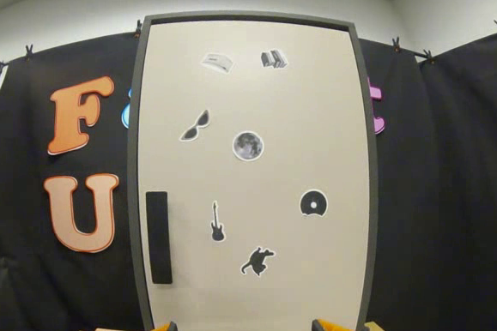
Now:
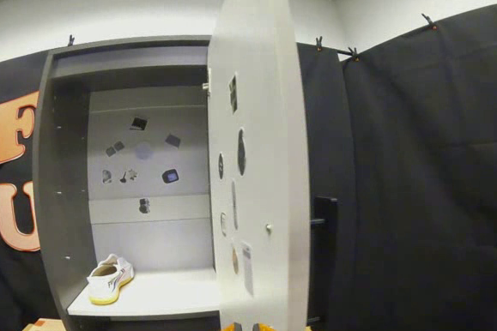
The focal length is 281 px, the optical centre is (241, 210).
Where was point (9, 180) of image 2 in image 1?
[69, 172]
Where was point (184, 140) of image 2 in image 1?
hidden
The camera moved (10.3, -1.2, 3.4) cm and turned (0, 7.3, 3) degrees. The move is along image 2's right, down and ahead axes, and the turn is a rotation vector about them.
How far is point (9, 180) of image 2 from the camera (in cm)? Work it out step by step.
In image 1: (69, 172)
Lens distortion: too large to triangulate
Depth by eye ≈ 82.9 cm
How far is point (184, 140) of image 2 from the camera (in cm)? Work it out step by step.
In image 1: hidden, so can't triangulate
Depth by eye ≈ 81.3 cm
